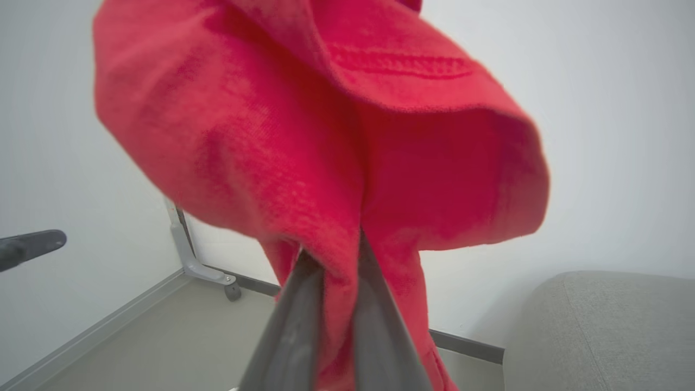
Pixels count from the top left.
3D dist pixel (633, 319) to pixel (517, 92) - 35 cm
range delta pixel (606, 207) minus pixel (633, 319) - 12 cm
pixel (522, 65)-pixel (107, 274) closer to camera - Pixel (522, 65)
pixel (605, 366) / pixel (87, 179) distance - 104 cm
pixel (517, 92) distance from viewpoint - 41 cm
